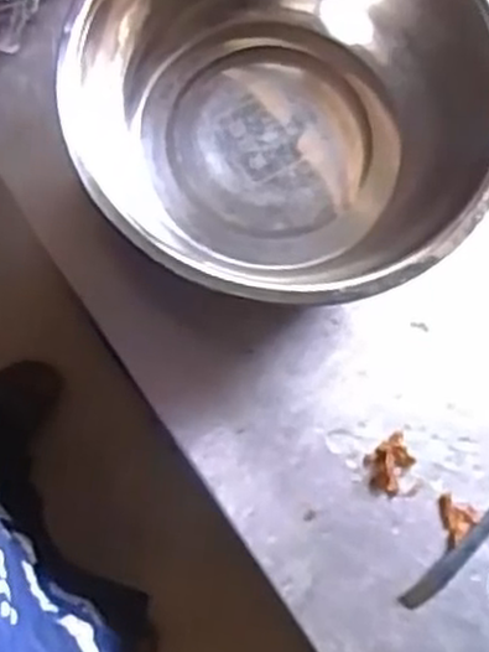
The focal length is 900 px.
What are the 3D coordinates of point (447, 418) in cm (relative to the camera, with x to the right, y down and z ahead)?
(15.6, 6.9, 73.7)

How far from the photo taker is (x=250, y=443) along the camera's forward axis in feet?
2.36

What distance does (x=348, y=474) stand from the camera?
2.367 ft

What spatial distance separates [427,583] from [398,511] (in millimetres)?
54

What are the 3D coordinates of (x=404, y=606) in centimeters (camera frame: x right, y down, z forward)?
(11.5, 20.4, 71.3)

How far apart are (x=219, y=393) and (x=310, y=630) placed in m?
0.18

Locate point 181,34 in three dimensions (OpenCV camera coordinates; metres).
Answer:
(-0.053, -0.245, 0.728)

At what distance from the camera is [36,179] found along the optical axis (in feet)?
2.44

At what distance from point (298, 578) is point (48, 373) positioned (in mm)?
920

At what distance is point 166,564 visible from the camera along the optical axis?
69.05 inches

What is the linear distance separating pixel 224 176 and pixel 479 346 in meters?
0.25

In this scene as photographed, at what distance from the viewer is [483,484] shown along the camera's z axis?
2.399ft

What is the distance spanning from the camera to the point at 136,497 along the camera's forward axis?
1780mm

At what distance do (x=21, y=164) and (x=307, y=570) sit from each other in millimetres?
397

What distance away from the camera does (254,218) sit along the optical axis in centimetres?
74.9

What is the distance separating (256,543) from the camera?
708mm

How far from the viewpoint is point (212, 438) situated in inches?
28.36

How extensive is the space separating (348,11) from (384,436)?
13.33 inches
